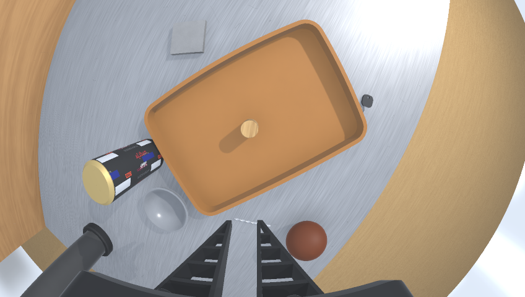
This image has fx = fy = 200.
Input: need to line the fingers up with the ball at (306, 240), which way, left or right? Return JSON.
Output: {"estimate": "right"}
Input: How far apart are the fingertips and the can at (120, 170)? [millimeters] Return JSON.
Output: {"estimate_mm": 160}
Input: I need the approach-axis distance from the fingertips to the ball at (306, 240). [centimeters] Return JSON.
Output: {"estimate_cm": 12.1}
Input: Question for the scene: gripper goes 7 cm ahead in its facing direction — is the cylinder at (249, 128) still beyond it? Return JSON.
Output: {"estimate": true}
